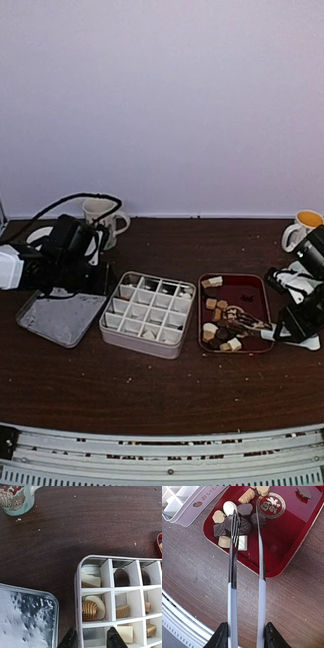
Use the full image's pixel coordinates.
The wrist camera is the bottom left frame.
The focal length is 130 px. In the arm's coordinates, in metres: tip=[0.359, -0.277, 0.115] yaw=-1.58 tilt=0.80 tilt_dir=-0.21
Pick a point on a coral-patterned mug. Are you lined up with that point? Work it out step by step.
Coral-patterned mug: pixel (10, 490)
Going straight down, the gripper lands at: (83, 625)
Error right in the picture ≈ -0.136 m
Error up in the picture ≈ 0.189 m
Picture right, in the arm's axes = (cos(yaw), sin(yaw)) = (cos(-1.58), sin(-1.58)) = (-0.009, -1.000)
Picture up, in the arm's axes = (-sin(yaw), cos(yaw)) = (1.000, -0.009)
Move = error right * picture right + error up * picture up = -0.136 * (-0.009, -1.000) + 0.189 * (1.000, -0.009) = (0.190, 0.134) m
New position = tip + move = (0.359, -0.277) + (0.190, 0.134) = (0.549, -0.143) m
Length of the move = sqrt(0.190^2 + 0.134^2) = 0.232 m
Lined up (within 0.02 m)? 0.232 >= 0.02, so no
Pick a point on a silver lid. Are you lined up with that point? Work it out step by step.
Silver lid: pixel (4, 619)
Going straight down, the gripper lands at: (83, 625)
Error right in the picture ≈ -0.124 m
Error up in the picture ≈ -0.008 m, after correcting for the viewing angle (in raw pixels, the point is above the landing spot)
Picture right, in the arm's axes = (cos(yaw), sin(yaw)) = (cos(-1.58), sin(-1.58)) = (-0.009, -1.000)
Picture up, in the arm's axes = (-sin(yaw), cos(yaw)) = (1.000, -0.009)
Move = error right * picture right + error up * picture up = -0.124 * (-0.009, -1.000) + (-0.008) * (1.000, -0.009) = (-0.007, 0.124) m
New position = tip + move = (0.359, -0.277) + (-0.007, 0.124) = (0.352, -0.153) m
Length of the move = sqrt((-0.007)^2 + 0.124^2) = 0.124 m
Lined up (within 0.02 m)? 0.124 >= 0.02, so no
